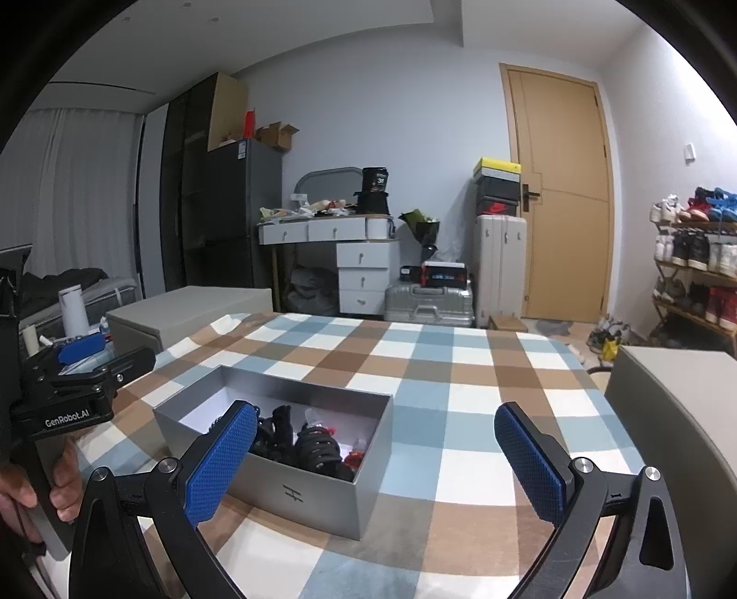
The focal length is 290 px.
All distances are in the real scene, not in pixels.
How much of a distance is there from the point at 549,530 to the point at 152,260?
3.376m

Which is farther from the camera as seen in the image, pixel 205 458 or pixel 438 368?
pixel 438 368

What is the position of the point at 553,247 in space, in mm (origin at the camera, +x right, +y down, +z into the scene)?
(1386, -415, 1807)

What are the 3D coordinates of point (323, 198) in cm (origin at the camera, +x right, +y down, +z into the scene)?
(-35.2, -79.5, 213.5)

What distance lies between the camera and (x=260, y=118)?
7.207 ft

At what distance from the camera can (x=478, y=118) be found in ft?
5.689

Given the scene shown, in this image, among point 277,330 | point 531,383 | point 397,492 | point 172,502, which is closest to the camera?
point 172,502

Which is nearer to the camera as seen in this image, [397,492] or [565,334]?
[397,492]

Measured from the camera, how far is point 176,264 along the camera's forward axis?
2.306 meters

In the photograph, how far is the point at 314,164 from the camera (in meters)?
2.162

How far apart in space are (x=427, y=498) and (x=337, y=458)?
7.7 cm

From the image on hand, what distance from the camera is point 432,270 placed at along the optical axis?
4.724 feet

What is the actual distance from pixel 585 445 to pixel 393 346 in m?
0.332

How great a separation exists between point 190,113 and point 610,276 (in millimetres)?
3959

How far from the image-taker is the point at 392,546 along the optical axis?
132mm

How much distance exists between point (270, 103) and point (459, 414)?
115.02 inches

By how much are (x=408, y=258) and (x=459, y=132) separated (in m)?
1.067

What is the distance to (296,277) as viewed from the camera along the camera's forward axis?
6.828 feet

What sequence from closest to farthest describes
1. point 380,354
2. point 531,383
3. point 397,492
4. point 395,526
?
point 395,526, point 397,492, point 531,383, point 380,354

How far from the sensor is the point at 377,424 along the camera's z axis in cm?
21.9

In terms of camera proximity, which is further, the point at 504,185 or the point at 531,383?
the point at 504,185

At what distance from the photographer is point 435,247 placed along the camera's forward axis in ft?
6.311

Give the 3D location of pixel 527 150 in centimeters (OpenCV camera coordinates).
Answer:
(117.8, -115.1, 169.2)
